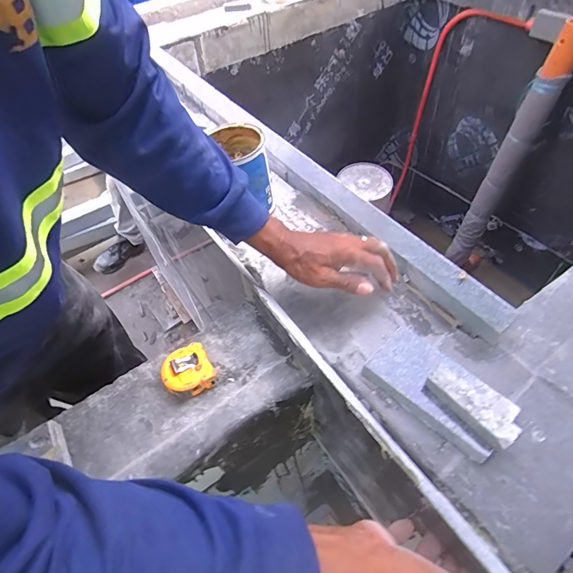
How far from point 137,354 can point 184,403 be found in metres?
0.34

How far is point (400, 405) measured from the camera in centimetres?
43.3

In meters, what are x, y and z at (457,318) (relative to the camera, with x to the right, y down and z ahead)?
(0.222, 0.042, 0.496)

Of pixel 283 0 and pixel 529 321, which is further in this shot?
pixel 283 0

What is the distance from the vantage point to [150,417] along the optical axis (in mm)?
450

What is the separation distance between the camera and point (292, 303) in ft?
1.74

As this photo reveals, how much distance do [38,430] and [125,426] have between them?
0.09 metres

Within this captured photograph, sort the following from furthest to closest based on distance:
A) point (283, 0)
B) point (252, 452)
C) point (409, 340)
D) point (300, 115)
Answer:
point (300, 115), point (283, 0), point (252, 452), point (409, 340)

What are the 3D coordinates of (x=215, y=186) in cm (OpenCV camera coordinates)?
(-7.8, -11.0, 42.1)

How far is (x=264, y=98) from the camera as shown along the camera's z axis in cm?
143.1

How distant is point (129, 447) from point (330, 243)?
0.33m

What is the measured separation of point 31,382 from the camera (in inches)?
19.10

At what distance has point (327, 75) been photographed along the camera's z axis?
1.55 metres

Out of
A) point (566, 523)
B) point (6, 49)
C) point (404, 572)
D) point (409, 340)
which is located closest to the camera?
point (6, 49)

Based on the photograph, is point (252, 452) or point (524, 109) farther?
point (524, 109)

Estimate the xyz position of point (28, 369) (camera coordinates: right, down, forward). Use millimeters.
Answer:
(-305, 98, 453)

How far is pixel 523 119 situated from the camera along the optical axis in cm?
132.8

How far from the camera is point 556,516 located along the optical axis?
360mm

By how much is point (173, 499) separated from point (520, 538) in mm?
313

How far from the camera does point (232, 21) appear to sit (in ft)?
4.18

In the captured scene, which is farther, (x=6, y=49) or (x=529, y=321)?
(x=529, y=321)

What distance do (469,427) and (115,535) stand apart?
337mm

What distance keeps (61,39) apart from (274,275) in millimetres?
358
